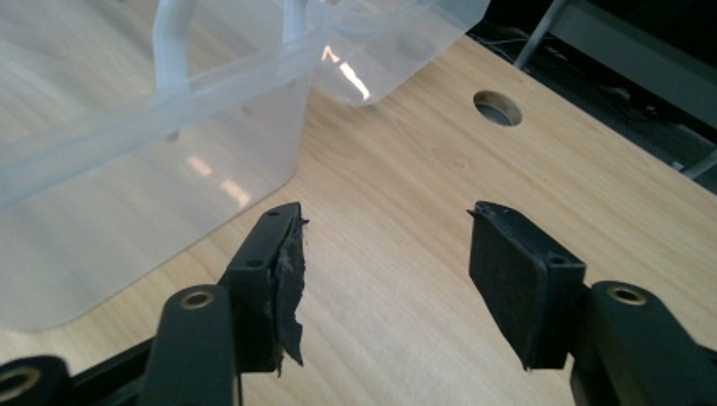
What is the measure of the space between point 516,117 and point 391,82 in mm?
129

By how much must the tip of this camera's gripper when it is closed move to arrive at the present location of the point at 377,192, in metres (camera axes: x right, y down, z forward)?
(0.005, -0.014, 0.142)

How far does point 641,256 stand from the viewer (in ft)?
0.901

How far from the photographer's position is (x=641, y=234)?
0.288 metres

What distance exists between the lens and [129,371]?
0.061 m

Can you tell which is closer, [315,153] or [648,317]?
[648,317]

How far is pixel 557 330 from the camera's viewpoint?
7.2cm

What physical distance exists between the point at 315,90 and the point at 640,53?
146.7 centimetres

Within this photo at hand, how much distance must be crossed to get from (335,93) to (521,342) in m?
0.253

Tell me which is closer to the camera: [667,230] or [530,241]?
[530,241]

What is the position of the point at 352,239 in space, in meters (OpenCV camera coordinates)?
(-0.003, 0.023, 0.227)

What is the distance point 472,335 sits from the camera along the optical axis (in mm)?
208

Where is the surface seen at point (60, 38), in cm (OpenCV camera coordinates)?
(-22.5, -12.4, 27.6)

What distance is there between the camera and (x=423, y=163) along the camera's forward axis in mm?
280

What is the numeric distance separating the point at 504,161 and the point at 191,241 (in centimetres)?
24.2

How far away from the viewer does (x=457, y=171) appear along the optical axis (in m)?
0.284

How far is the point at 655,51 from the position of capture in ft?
4.077

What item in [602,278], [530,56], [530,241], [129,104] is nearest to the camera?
[530,241]

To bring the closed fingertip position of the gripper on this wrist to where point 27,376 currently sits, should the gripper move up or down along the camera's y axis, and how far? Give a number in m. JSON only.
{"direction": "down", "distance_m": 0.018}

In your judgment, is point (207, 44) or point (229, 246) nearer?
point (229, 246)

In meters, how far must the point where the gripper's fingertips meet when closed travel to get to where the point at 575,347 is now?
0.057

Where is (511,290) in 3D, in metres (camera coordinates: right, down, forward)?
(0.034, 0.019, 0.081)

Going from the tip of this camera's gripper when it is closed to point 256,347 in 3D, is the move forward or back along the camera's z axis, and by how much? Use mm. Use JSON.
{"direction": "back", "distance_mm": 40}

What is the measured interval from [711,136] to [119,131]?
2.254 metres

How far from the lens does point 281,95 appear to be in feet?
0.586

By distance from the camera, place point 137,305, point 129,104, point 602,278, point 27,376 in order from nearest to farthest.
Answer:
point 27,376, point 129,104, point 137,305, point 602,278
